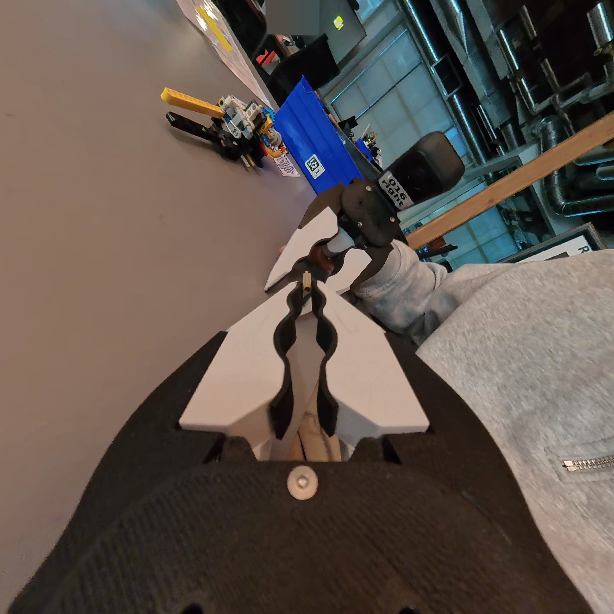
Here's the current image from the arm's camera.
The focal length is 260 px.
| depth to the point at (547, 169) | 90 inches |
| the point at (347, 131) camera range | 76 inches |
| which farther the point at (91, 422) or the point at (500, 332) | the point at (500, 332) |
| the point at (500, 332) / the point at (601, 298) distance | 3 inches |
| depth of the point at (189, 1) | 19 inches |
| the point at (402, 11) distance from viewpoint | 194 inches |
